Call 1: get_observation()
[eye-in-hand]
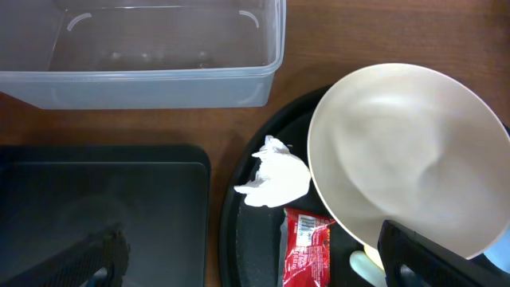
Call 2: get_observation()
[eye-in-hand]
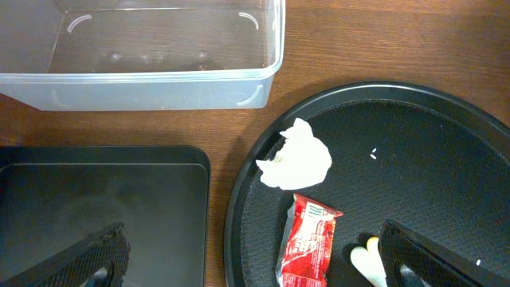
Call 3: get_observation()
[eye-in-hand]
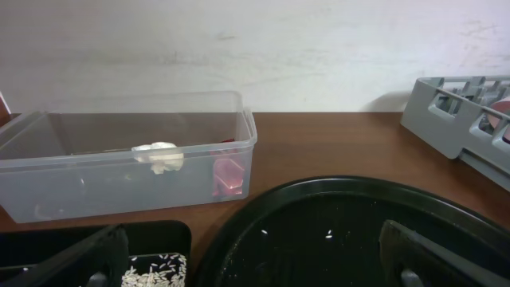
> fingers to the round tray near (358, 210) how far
29.0 cm
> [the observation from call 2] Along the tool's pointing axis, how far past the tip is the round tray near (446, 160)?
19.2 cm
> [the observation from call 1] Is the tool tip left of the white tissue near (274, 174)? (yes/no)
Yes
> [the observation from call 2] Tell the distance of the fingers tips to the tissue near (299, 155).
16.9 cm
